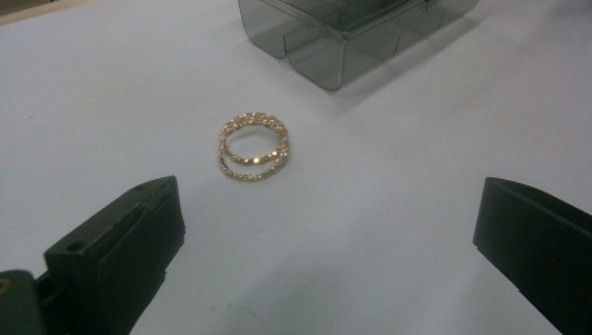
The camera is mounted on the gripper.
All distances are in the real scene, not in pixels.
A straight line from point <67, 85> to point <439, 203> would be 28.0 cm long.
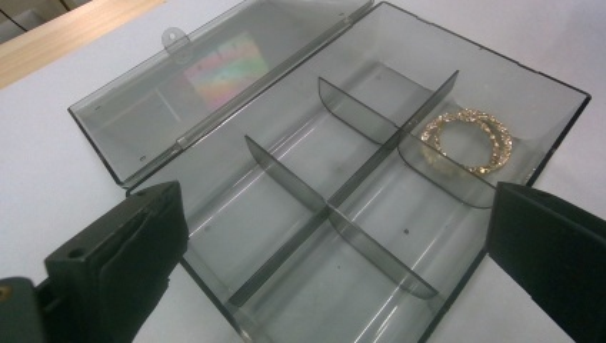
A straight line from point <578, 92> to point <318, 140> would be 13.1 cm long.
